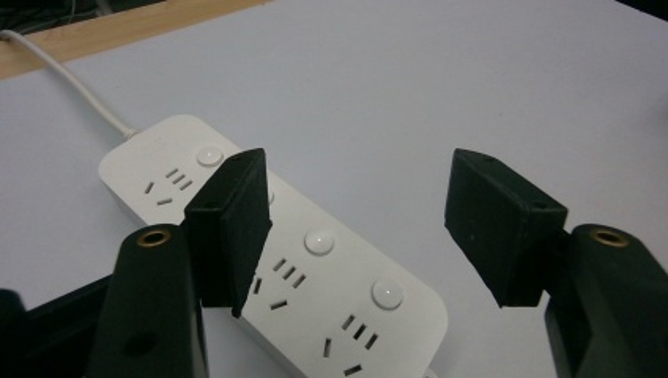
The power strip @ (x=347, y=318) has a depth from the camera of 15 cm.
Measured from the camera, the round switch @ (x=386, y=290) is 16 cm away.
